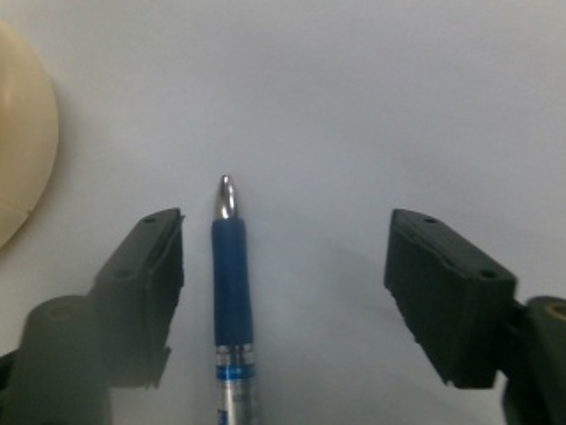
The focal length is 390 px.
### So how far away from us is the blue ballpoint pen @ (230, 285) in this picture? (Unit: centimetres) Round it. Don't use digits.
Twelve centimetres.

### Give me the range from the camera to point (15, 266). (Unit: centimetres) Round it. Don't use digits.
Twelve centimetres.

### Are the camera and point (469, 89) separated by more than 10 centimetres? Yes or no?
Yes.

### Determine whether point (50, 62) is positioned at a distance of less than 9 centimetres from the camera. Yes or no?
No.

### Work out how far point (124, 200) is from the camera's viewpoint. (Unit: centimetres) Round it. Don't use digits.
Thirteen centimetres.

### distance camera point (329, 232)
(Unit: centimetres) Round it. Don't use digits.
Thirteen centimetres.

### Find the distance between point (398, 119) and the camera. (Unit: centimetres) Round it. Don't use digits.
Fifteen centimetres.

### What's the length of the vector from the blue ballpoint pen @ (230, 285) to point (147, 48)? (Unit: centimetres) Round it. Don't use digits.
Ten centimetres.

